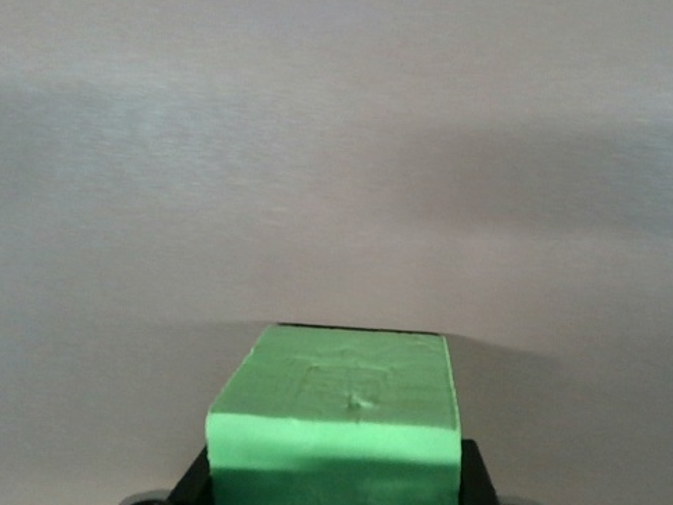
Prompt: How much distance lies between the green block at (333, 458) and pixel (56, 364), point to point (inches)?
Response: 5.2

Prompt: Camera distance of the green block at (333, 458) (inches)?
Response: 4.9

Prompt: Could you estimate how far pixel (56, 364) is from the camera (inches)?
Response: 8.1

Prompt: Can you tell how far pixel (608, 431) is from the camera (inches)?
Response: 6.9

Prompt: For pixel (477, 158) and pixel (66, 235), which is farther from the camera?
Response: pixel (66, 235)

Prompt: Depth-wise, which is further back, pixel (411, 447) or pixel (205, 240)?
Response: pixel (205, 240)

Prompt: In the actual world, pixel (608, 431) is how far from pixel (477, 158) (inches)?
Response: 4.1

